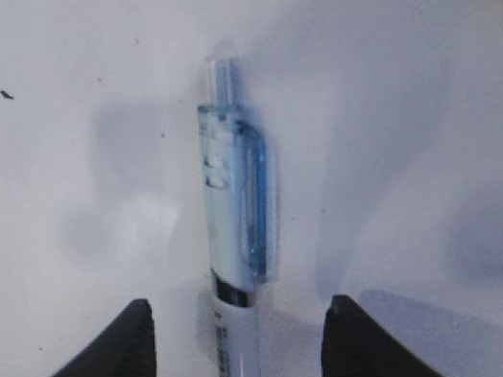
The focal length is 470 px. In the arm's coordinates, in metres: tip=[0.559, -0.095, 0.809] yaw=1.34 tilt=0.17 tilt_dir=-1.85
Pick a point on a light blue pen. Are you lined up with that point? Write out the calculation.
Light blue pen: pixel (232, 148)
Going straight down, the gripper lands at: (236, 304)
Gap right in the picture ≈ -0.002 m
Gap up in the picture ≈ 0.041 m
Picture right, in the arm's axes = (cos(yaw), sin(yaw)) = (cos(1.34), sin(1.34)) = (0.229, 0.973)
Picture up, in the arm's axes = (-sin(yaw), cos(yaw)) = (-0.973, 0.229)
Move = gap right × picture right + gap up × picture up = -0.002 × (0.229, 0.973) + 0.041 × (-0.973, 0.229) = (-0.040, 0.007) m
Target = tip + move = (0.559, -0.095) + (-0.040, 0.007) = (0.519, -0.088) m
Distance to move = √((-0.040)² + 0.007²) = 0.041 m
Lined up (within 0.02 m)? 0.041 ≥ 0.02, so no
